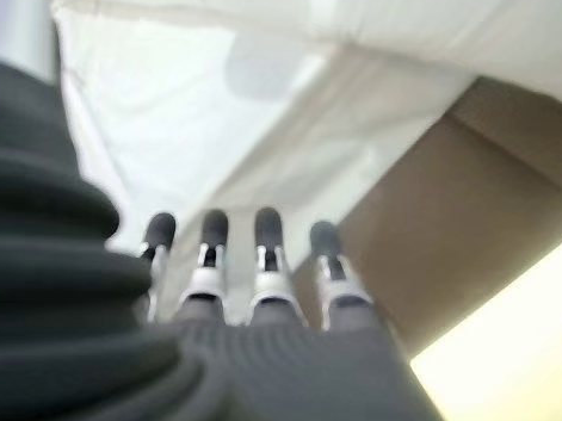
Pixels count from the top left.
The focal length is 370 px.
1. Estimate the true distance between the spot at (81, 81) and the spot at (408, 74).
0.575m
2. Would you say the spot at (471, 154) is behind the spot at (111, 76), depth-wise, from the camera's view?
No
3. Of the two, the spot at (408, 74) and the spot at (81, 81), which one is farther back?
The spot at (81, 81)
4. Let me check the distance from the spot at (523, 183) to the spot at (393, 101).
0.141m
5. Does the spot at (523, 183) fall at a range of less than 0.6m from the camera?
Yes
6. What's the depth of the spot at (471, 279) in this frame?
0.411m
